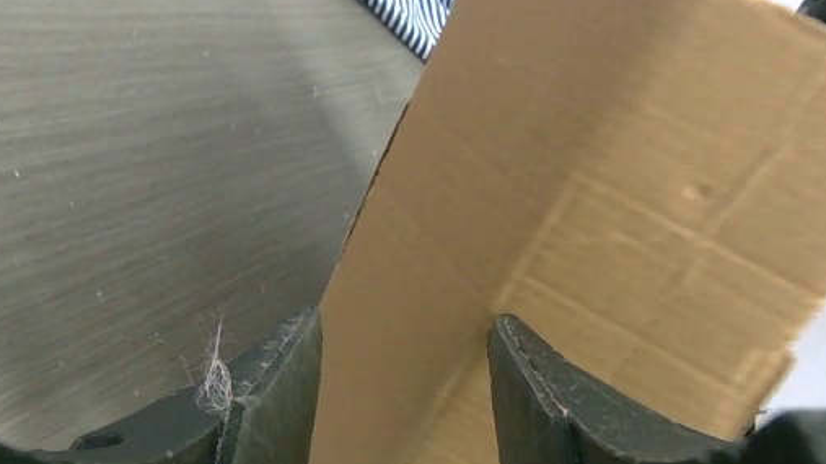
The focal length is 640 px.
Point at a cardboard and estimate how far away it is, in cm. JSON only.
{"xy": [644, 160], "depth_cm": 14.5}
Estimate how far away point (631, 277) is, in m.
0.15
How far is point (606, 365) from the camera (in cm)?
16.0
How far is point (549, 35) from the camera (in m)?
0.15
